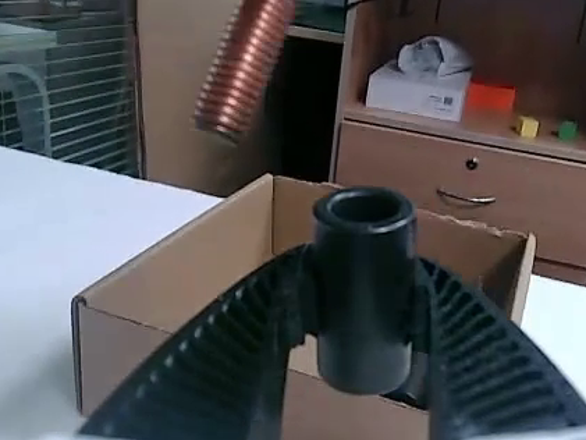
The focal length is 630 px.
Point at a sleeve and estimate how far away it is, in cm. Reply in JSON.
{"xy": [363, 258], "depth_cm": 12.2}
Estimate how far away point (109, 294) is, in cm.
27.1
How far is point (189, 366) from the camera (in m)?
0.097
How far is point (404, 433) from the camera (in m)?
0.236
